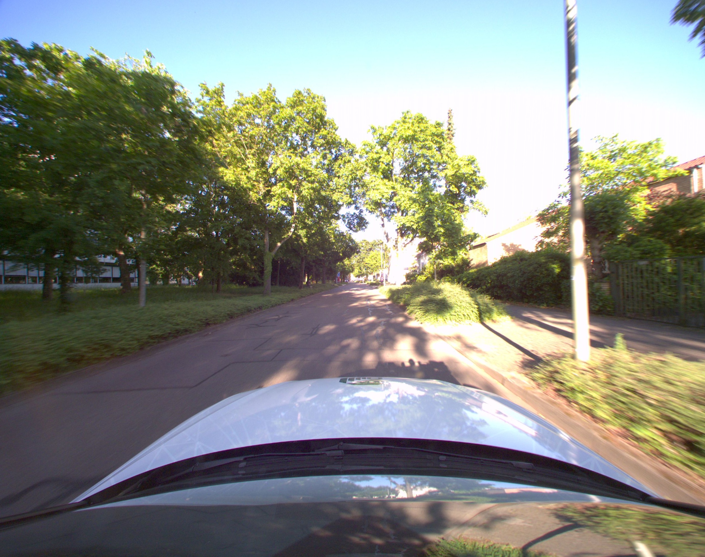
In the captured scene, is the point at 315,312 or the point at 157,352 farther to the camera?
the point at 315,312

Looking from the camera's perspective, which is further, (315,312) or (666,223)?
(315,312)

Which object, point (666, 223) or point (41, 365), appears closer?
point (41, 365)

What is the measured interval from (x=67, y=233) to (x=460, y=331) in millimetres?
14018

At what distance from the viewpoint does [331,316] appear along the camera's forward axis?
11.1 m

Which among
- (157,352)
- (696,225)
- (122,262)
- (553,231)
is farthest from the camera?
(122,262)

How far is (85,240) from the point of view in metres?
9.83

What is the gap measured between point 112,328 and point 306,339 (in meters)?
4.24

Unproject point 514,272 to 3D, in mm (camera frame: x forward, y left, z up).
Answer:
(12119, -7218, 214)

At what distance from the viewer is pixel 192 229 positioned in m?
20.4

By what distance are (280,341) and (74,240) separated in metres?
9.29

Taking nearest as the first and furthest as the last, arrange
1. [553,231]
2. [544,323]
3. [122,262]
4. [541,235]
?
[544,323] → [553,231] → [541,235] → [122,262]

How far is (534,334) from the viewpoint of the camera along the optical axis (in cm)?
636

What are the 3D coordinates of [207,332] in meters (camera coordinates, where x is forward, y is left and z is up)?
(8.40, 4.76, -1.73)

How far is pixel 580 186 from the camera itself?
349cm

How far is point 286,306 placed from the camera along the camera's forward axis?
17.2 m

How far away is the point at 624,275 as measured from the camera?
782cm

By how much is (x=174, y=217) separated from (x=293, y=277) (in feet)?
90.4

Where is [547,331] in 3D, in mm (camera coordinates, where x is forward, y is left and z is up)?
(6593, -4754, -1338)

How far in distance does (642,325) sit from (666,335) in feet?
3.61

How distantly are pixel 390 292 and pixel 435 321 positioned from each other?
478 inches

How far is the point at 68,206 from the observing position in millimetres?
10472

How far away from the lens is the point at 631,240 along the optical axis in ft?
30.4
